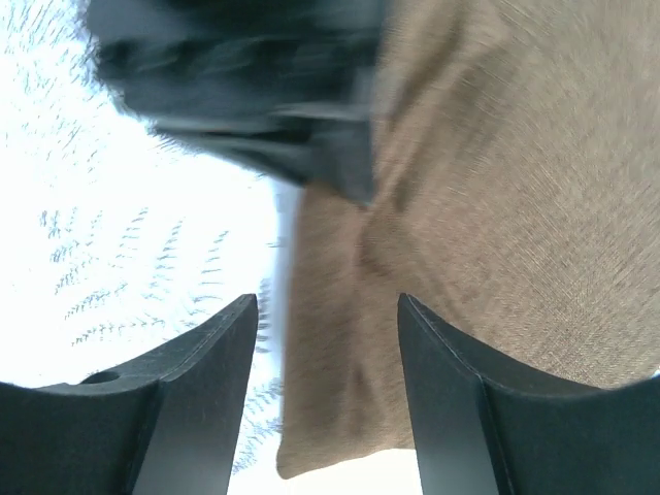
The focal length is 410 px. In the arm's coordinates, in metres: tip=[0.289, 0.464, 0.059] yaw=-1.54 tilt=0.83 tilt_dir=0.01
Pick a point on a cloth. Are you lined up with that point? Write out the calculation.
Cloth: pixel (512, 217)
Spot straight below the gripper: (325, 291)
Error right in the picture ≈ 0.086 m
Error up in the picture ≈ 0.034 m
Picture right, in the arm's axes = (cos(yaw), sin(yaw)) = (cos(-1.54), sin(-1.54)) = (0.031, -1.000)
Picture up, in the arm's axes = (-sin(yaw), cos(yaw)) = (1.000, 0.031)
Move = error right × picture right + error up × picture up = 0.086 × (0.031, -1.000) + 0.034 × (1.000, 0.031) = (0.037, -0.085) m
New position = tip + move = (0.289, 0.464) + (0.037, -0.085) = (0.326, 0.379) m
Distance to move = √(0.037² + (-0.085)²) = 0.093 m
Lined up (within 0.02 m)? 0.093 ≥ 0.02, so no
